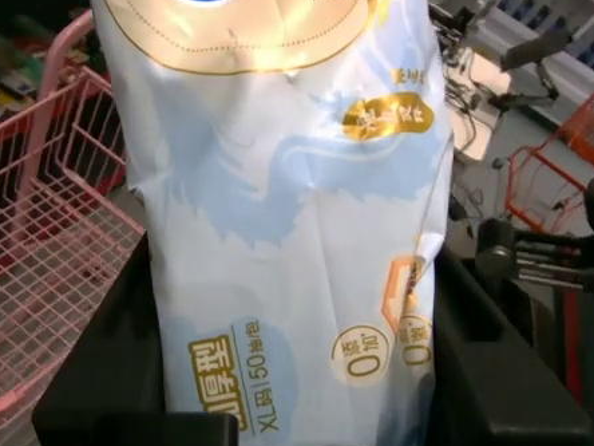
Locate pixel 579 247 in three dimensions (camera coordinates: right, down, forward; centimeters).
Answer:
(95.8, 8.2, 162.6)

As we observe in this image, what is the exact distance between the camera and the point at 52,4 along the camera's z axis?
3.801 feet

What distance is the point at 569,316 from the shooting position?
2.40 m

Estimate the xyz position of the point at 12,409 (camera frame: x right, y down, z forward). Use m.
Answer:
(-0.299, 0.196, 0.430)

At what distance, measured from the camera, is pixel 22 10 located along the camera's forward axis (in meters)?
1.08

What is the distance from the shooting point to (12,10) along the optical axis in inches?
41.89

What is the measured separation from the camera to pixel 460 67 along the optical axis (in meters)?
1.62

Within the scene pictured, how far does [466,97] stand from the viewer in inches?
59.25

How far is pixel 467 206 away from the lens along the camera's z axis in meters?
2.66

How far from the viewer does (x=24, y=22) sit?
3.525 feet

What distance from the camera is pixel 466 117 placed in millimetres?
1421
